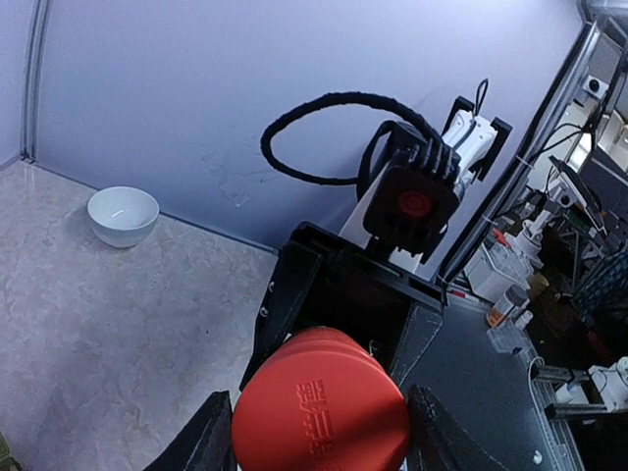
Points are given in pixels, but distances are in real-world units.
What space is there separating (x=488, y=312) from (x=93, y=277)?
817mm

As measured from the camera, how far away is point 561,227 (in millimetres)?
3287

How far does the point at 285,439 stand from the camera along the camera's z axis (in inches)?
3.21

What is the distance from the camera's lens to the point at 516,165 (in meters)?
0.61

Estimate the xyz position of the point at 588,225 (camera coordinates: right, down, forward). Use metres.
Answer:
(2.915, -0.118, 2.905)

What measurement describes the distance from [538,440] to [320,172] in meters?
0.68

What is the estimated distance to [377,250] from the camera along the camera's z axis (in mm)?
195

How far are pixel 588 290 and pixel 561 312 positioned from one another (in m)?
0.33

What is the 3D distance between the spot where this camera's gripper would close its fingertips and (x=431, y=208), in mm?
95

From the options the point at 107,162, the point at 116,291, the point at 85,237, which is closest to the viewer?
the point at 116,291

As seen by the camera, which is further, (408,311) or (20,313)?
(20,313)

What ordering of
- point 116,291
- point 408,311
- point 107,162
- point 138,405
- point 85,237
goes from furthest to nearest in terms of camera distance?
point 107,162 > point 85,237 > point 116,291 > point 138,405 > point 408,311

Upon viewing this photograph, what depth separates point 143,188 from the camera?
0.68 m

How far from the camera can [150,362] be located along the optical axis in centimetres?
37.8

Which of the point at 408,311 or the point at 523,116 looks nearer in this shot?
the point at 408,311

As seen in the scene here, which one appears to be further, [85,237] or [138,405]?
[85,237]

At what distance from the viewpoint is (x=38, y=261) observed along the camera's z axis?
15.92 inches

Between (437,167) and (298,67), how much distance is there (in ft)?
1.62

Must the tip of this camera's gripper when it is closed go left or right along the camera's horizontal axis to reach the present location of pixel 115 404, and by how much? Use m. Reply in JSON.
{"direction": "left", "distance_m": 0.226}

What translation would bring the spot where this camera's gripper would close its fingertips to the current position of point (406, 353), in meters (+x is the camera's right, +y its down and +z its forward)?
(0.043, 0.006, 0.063)

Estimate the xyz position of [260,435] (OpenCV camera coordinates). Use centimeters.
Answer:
(-1.5, 5.3, 8.1)

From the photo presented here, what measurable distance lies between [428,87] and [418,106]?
39 millimetres

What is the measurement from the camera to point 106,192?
0.50 meters

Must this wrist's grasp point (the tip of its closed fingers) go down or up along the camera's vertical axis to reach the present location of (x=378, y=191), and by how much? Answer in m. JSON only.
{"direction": "up", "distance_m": 0.071}

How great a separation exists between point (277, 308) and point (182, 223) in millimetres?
521

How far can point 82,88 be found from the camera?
1.814 ft

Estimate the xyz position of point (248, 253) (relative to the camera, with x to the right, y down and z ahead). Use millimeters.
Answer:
(-122, 32, 629)
